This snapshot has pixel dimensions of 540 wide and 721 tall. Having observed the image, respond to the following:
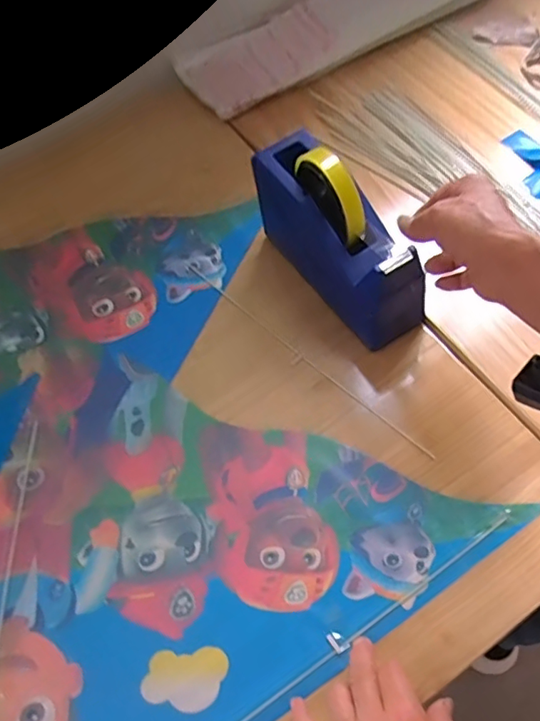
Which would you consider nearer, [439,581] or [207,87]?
[439,581]

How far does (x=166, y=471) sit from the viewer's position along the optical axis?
20.25 inches

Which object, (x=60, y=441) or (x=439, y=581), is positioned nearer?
(x=439, y=581)

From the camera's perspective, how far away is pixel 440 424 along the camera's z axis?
0.485 metres

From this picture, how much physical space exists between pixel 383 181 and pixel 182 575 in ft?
1.628

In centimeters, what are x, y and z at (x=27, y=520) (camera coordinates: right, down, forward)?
(-21.9, 15.4, 50.9)

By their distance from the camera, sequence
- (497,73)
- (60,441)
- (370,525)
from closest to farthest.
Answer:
(370,525), (60,441), (497,73)

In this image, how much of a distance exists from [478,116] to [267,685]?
699 millimetres

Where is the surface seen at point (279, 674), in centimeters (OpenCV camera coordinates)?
(0.5, 25.0, 37.9)

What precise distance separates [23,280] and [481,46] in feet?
2.119

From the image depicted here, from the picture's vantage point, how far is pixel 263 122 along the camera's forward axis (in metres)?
0.760

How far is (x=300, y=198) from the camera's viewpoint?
1.772 feet

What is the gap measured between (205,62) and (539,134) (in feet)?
1.425

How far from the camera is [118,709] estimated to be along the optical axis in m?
0.394

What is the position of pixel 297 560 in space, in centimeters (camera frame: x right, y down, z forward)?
(2.4, 17.5, 43.6)

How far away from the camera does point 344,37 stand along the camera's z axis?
2.689ft

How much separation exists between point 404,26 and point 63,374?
642 millimetres

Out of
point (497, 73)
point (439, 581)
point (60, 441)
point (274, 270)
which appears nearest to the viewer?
point (439, 581)

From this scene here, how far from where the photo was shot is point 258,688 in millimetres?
377

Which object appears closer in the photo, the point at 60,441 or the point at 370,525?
the point at 370,525

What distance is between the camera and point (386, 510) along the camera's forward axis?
447 mm

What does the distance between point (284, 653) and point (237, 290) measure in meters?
0.382

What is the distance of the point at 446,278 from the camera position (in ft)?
1.560
